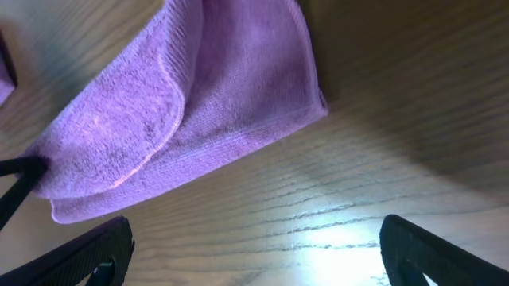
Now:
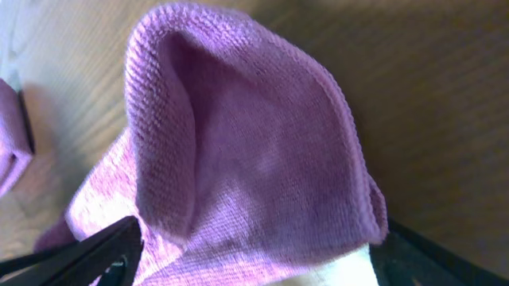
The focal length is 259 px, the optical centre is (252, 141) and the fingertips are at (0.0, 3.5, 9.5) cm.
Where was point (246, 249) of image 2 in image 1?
[232, 129]
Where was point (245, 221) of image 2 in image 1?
[229, 114]
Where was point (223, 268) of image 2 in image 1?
[213, 144]
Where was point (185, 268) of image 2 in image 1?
[180, 153]
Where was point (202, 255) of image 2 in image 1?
[194, 142]
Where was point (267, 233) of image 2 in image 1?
[248, 117]
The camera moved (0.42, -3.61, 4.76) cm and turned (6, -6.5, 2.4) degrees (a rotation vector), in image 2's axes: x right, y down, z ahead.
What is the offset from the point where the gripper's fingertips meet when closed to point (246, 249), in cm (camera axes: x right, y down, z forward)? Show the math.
Same point in image 1: (232, 129)
Lens distortion: small
Without the rotation = (232, 129) rotated by (-6, 6.5, -2.4) degrees = (262, 156)
Disparity in y = 156 - 249 = -93 px
Pixels from centre = 156 - 141 = 15 px
Depth = (focal length × move down - pixels from centre × move ahead) / disparity = (259 × (-3.61) - 15 × 4.76) / (-93) = (-934.99 - 71.4) / (-93) = -1006.39 / (-93) = 10.8 cm
Right of the camera = (x - centre x) × depth / focal length = (246 - 252) × 10.8 / 259 = -0.3 cm
Down from the camera = (y - centre y) × depth / focal length = (249 - 141) × 10.8 / 259 = 4.5 cm
From the fingertips = (right, down, depth) - fingertips = (-0.3, 4.5, 10.8) - (0.0, 3.5, 9.5) = (-0.3, 1.0, 1.3) cm
Between the fingers? maybe
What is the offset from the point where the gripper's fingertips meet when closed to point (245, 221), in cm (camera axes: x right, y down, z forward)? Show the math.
Same point in image 1: (229, 114)
Lens distortion: small
Without the rotation = (229, 114) rotated by (-6, 6.5, -2.4) degrees = (258, 142)
Disparity in y = 142 - 221 = -79 px
Pixels from centre = 142 - 141 = 1 px
Depth = (focal length × move down - pixels from centre × move ahead) / disparity = (259 × (-3.61) - 1 × 4.76) / (-79) = (-934.99 - 4.76) / (-79) = -939.75 / (-79) = 11.9 cm
Right of the camera = (x - centre x) × depth / focal length = (245 - 252) × 11.9 / 259 = -0.3 cm
Down from the camera = (y - centre y) × depth / focal length = (221 - 141) × 11.9 / 259 = 3.7 cm
From the fingertips = (right, down, depth) - fingertips = (-0.3, 3.7, 11.9) - (0.0, 3.5, 9.5) = (-0.3, 0.2, 2.4) cm
Between the fingers? no
